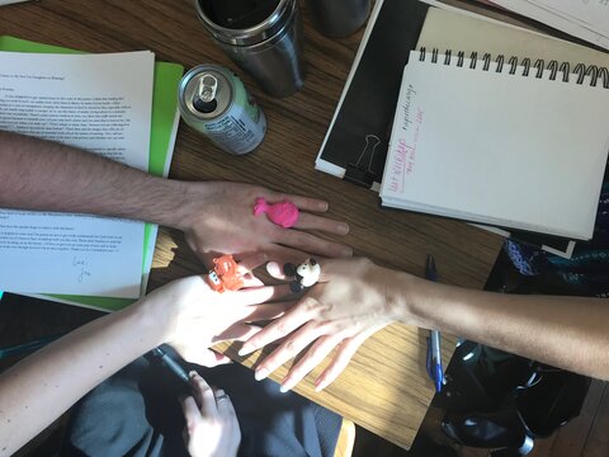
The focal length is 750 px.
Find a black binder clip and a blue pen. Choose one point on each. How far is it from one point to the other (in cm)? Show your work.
Black binder clip: at (363, 164), depth ~ 73.9 cm
Blue pen: at (434, 337), depth ~ 72.8 cm
Offset across the image ~ 18.1 cm
Depth offset = 73.9 - 72.8 = 1.1 cm
Straight-line distance = sqrt(offset across the image**2 + depth offset**2) = sqrt(18.1**2 + 1.1**2) = 18.1 cm
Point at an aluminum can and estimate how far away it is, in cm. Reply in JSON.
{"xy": [221, 108], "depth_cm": 66.6}
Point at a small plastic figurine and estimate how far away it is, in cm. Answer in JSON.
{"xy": [278, 212], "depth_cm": 75.1}
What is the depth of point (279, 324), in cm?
75.7
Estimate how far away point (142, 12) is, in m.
0.786
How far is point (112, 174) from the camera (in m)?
0.773
